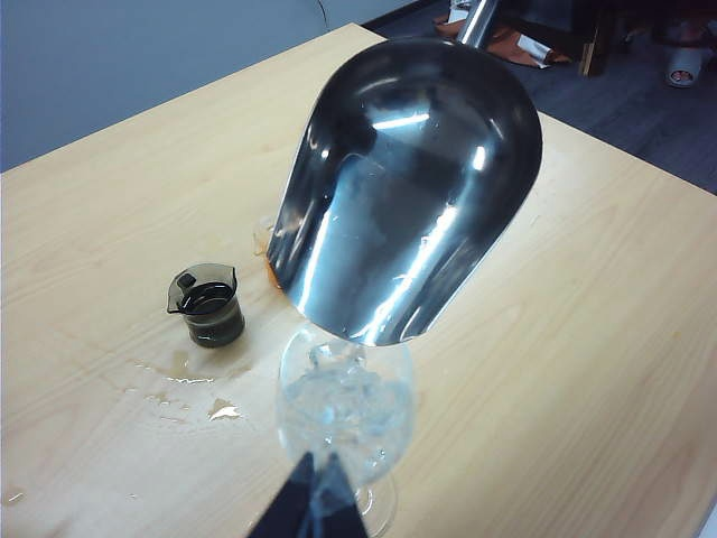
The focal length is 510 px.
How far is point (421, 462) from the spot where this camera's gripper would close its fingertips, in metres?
0.35

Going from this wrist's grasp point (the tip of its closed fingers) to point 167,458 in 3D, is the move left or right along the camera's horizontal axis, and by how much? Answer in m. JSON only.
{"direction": "left", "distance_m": 0.154}

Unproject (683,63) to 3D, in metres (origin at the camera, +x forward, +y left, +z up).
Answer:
(2.322, -1.440, 0.944)

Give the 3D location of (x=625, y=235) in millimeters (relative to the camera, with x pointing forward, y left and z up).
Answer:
(591, -298, 40)

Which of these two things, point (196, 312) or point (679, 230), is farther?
point (679, 230)

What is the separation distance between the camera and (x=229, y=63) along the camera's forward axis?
2.11m

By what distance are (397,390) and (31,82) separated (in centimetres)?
171.3

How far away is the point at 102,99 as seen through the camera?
5.885ft

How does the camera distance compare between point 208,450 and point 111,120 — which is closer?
point 208,450

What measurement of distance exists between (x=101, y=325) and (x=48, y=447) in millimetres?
122

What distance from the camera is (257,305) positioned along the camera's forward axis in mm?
520

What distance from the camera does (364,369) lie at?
47.0 cm

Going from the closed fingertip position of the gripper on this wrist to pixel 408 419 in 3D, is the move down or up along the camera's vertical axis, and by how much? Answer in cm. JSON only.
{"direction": "down", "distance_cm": 9.2}

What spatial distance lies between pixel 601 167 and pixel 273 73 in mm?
514

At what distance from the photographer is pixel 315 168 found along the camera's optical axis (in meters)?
0.26

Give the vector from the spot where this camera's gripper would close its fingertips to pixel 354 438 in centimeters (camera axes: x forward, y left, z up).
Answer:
(33.4, 0.2, -10.4)

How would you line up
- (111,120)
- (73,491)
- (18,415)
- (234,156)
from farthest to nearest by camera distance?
1. (111,120)
2. (234,156)
3. (18,415)
4. (73,491)

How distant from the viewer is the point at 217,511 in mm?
392

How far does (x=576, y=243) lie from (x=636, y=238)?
7.2 cm

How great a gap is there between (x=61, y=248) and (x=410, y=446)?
43.7 cm

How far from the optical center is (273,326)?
19.77 inches

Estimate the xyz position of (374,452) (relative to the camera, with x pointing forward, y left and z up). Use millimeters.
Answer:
(422, -6, -151)

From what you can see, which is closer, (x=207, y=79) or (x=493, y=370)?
(x=493, y=370)

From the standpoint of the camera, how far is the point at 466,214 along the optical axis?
9.85 inches

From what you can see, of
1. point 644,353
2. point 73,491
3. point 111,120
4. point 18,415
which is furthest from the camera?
point 111,120

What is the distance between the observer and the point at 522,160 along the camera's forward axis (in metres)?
0.25

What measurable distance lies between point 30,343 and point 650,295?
62.0cm
